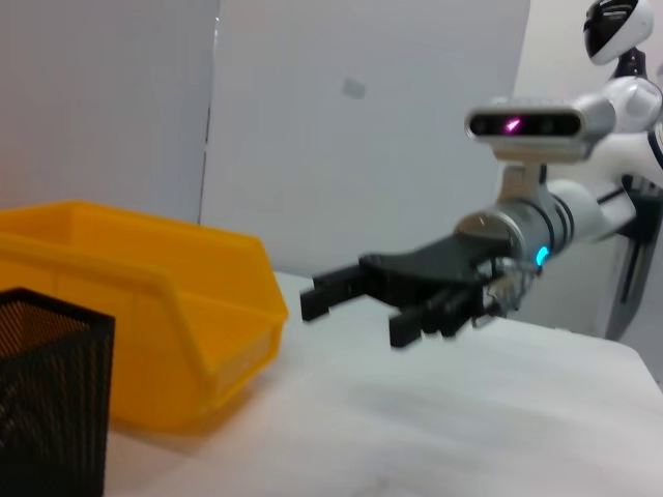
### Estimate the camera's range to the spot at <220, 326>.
0.538 meters.

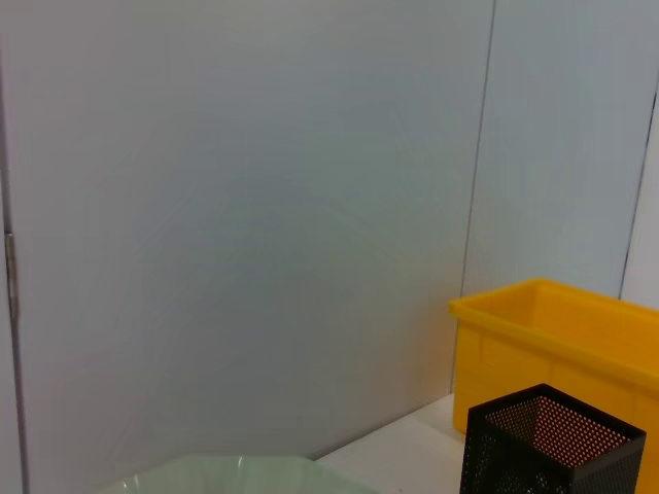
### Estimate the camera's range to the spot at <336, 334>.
0.502 meters.

